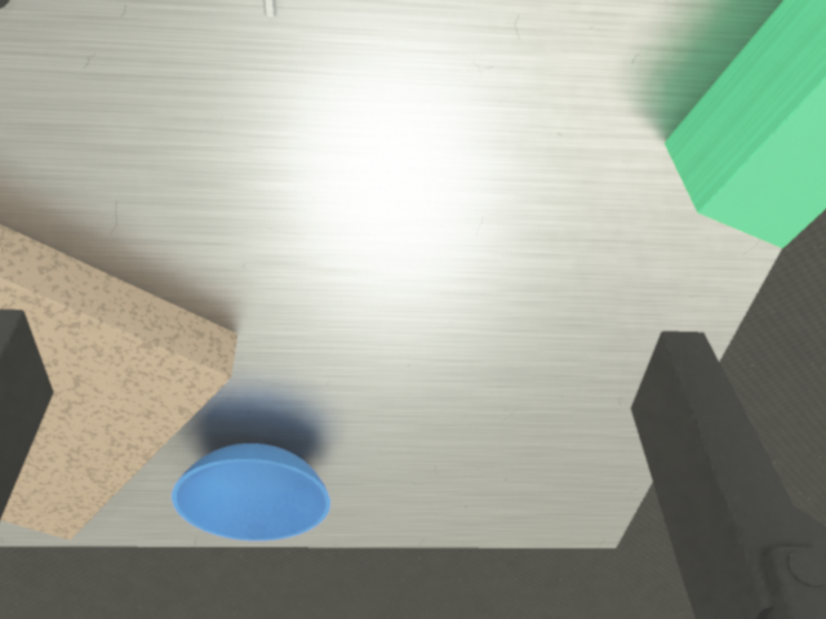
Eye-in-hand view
From the hand's current position, the box at 79,324 is to the left.
From the hand's current position, the block at 803,115 is to the right.
From the hand's current position, the bowl at 252,494 is to the left.
From the hand's current position, the spot at pixel 101,301 is to the left.
